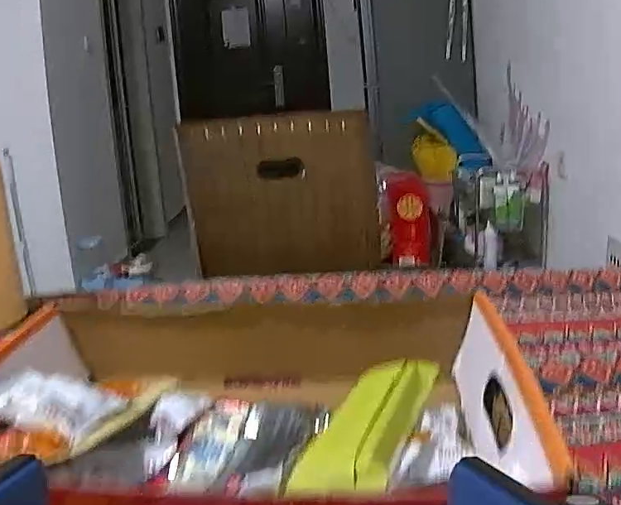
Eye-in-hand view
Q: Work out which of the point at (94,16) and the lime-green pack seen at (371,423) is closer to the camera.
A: the lime-green pack seen at (371,423)
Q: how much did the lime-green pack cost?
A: The photo doesn't show a price, so I can't tell what it cost.
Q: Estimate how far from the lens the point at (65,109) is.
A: 2.77 meters
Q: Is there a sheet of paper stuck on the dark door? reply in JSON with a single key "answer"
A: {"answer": "yes"}
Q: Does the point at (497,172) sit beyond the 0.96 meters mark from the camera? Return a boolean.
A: true
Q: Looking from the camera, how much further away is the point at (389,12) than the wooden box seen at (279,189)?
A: 1.67 meters
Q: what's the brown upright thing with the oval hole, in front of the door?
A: It looks like a cardboard box or panel with a cut-out handle hole.
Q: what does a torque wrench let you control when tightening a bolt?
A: The tightening torque applied
